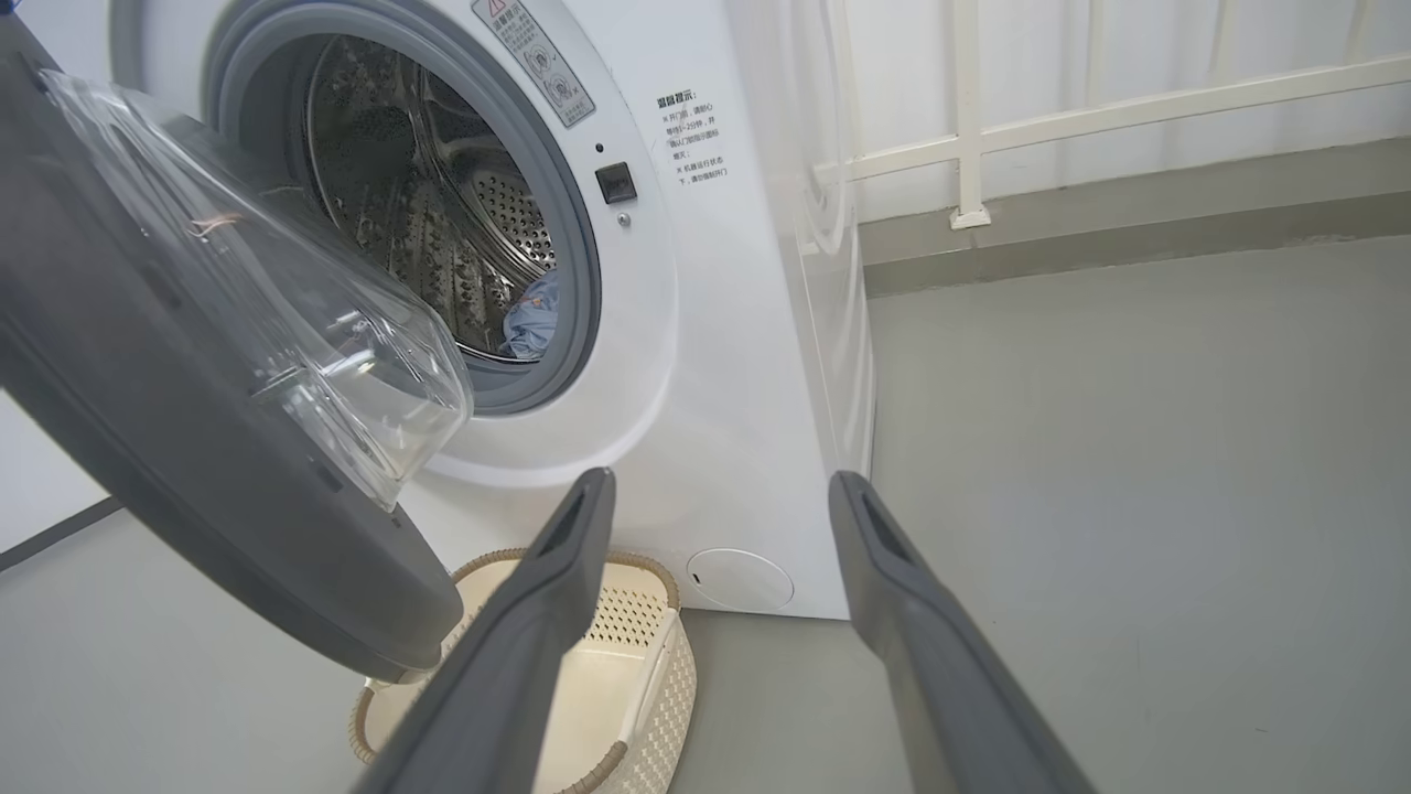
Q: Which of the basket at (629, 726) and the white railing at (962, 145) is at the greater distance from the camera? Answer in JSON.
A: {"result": "white railing"}
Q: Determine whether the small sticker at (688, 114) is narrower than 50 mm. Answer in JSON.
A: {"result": true}
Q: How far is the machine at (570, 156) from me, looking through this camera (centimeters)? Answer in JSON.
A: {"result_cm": 32.9}
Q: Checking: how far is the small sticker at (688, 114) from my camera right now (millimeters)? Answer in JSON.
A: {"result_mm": 282}
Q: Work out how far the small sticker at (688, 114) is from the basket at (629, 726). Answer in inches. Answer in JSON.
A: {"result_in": 14.9}
